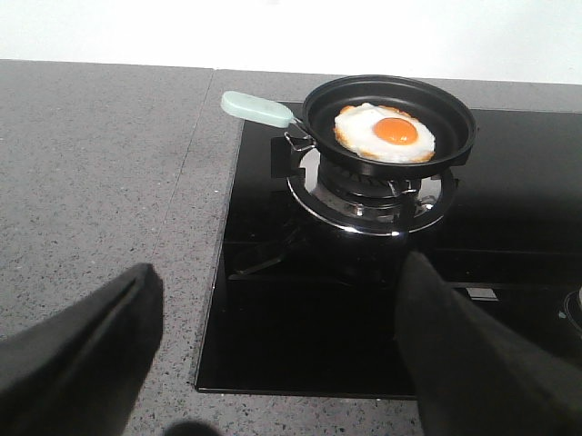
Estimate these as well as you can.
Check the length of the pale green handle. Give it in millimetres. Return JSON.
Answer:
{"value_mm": 66}
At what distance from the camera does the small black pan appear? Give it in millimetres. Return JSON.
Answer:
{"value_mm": 462}
